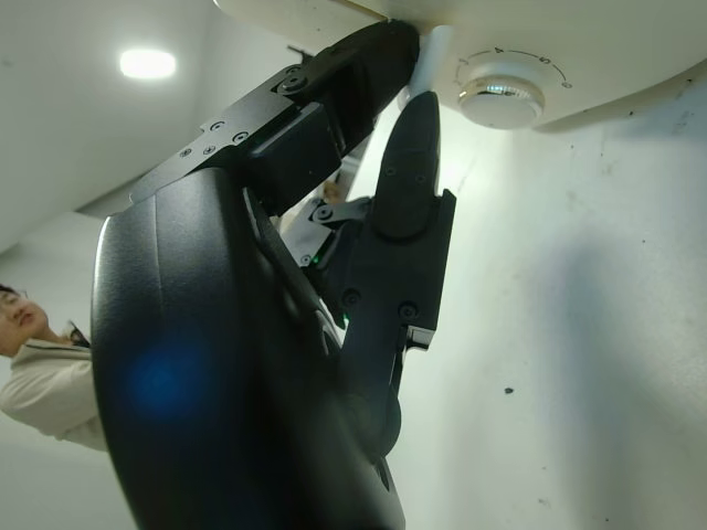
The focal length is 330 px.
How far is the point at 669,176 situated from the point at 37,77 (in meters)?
3.265

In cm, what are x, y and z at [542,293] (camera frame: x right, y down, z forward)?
(8.6, 1.6, 14.2)

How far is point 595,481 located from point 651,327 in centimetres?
5.5

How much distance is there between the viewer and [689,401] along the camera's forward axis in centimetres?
8.9

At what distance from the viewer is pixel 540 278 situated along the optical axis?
0.478ft

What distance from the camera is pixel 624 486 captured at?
99 millimetres

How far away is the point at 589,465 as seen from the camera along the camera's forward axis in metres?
0.111

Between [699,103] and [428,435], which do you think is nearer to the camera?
[699,103]

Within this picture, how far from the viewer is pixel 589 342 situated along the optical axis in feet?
0.393

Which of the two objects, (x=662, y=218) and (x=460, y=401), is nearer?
(x=662, y=218)

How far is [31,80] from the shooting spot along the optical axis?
7.103 feet

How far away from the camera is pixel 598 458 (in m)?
0.109

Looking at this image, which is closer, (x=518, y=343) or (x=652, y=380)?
(x=652, y=380)

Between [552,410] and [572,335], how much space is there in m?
0.030

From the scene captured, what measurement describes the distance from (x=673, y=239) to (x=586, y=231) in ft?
0.097

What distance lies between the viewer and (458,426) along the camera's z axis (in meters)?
0.171

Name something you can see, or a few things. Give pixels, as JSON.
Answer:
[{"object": "round dial", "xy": [503, 93]}, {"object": "person", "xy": [33, 366]}, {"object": "small white lever", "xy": [433, 50]}]

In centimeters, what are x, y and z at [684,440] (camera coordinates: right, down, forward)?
(9.5, 5.1, 8.8)
